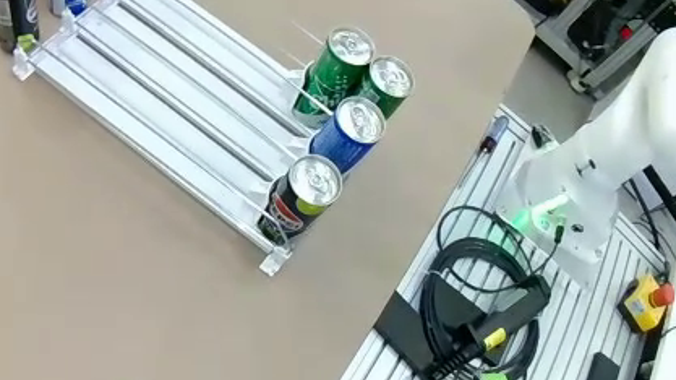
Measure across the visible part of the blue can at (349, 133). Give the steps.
Actual span ≈ 4.6 cm
Edge pixels: (330, 118), (368, 148)
Span in pixels = √((368 − 330)² + (148 − 118)²) = 48 px
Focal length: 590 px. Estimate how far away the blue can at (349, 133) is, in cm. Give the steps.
Distance from the camera = focal length × actual span ÷ span in pixels = 590 × 4.6 ÷ 48 = 56.5 cm
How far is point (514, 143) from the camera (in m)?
1.005
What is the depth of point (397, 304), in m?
0.807
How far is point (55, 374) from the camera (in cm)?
52.7
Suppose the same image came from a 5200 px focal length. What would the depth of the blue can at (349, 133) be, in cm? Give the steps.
Distance from the camera = focal length × actual span ÷ span in pixels = 5200 × 4.6 ÷ 48 = 498.3 cm
